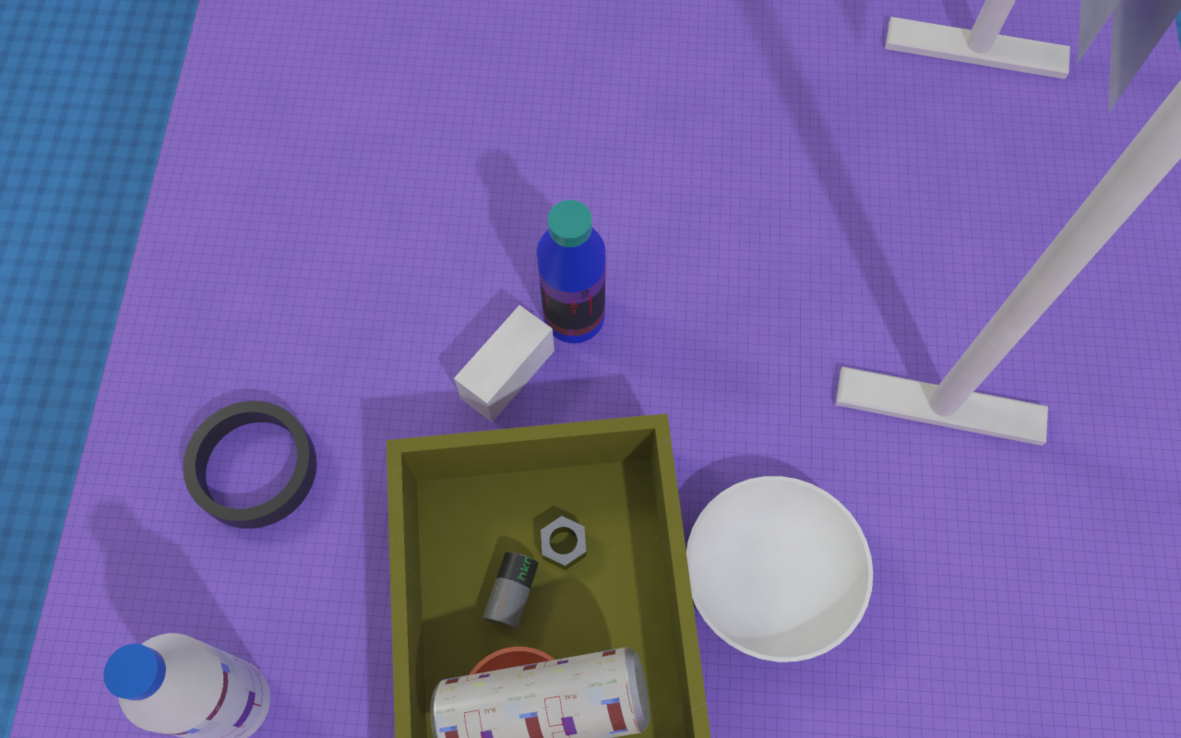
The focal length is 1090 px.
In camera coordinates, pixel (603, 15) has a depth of 1.005 m.
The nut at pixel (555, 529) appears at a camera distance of 0.806 m.
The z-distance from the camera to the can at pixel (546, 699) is 0.681 m.
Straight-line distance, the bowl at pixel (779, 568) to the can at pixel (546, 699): 0.217 m.
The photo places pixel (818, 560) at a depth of 0.808 m.
